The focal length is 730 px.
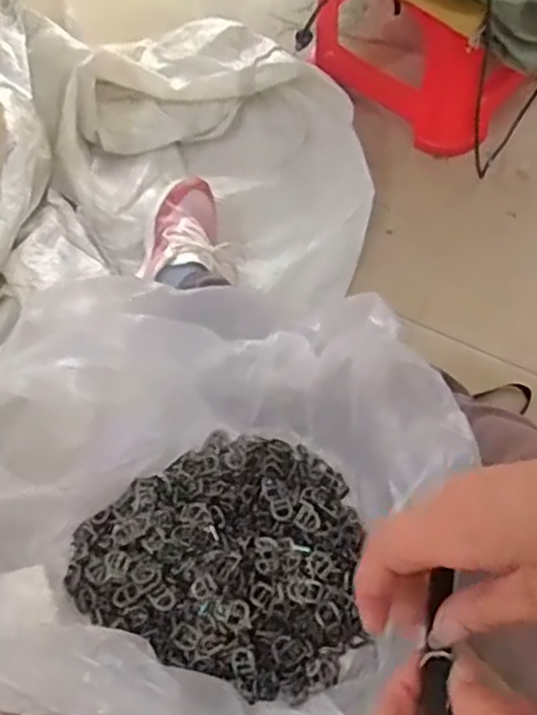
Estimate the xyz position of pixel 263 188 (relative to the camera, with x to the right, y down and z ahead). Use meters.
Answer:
(-0.003, -0.228, 0.999)

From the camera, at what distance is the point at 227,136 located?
1.093m

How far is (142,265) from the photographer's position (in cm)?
96.6

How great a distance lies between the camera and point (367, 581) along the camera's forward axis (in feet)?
0.938

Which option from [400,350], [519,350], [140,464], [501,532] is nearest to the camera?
[501,532]

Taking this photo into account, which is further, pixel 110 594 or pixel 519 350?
pixel 519 350

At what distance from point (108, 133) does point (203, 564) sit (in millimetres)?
771

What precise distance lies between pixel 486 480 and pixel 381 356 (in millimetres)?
221

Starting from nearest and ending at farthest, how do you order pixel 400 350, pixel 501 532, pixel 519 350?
pixel 501 532 < pixel 400 350 < pixel 519 350

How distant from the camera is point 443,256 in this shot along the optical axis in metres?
1.010

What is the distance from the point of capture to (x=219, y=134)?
1116 millimetres

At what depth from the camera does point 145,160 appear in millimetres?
1088

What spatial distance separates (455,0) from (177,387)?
23.03 inches

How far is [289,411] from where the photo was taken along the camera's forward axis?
62.3cm

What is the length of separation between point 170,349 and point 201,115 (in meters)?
0.671

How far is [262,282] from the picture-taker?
958 millimetres

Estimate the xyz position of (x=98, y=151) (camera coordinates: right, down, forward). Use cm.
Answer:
(-24.3, -30.0, 110.8)

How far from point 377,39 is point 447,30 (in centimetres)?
33.2

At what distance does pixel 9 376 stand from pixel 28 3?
778 mm

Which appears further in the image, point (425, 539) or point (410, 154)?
point (410, 154)

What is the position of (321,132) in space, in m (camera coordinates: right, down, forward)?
(0.077, -0.307, 1.001)

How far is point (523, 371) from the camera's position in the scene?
896 mm

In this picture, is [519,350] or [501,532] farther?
[519,350]
